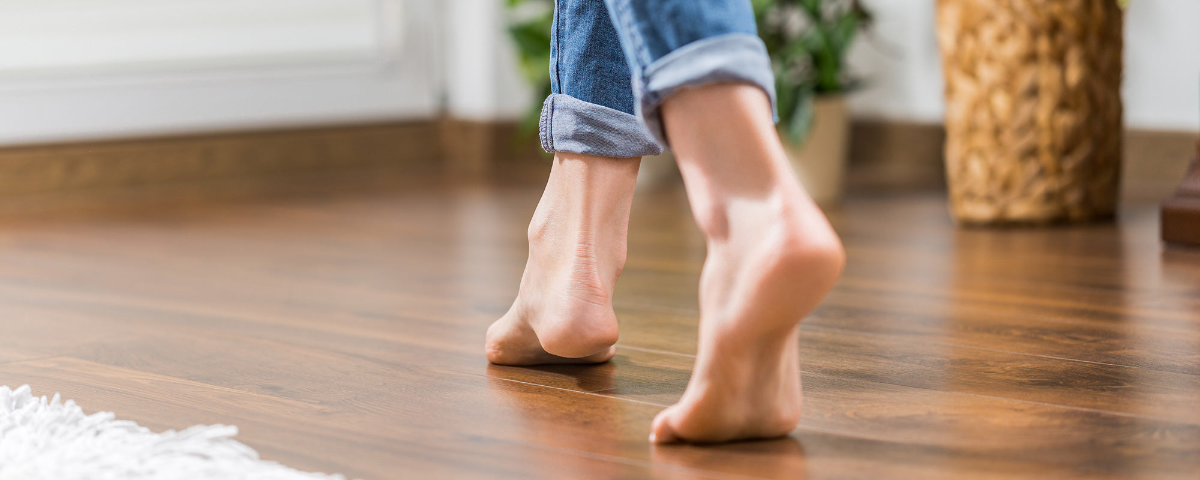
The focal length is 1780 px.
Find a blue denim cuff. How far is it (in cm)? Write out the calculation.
Pixel: (704, 71)
Opposite edges: (637, 95), (765, 51)
Span in the image = √((765 - 637)² + (95 - 51)²) = 135 px
Real span ≈ 10.5 cm
Depth = focal length × real span / span in the image = 1780 × 10.5 / 135 = 138.4 cm
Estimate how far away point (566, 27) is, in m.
1.74
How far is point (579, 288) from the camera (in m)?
1.72
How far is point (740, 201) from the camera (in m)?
1.40
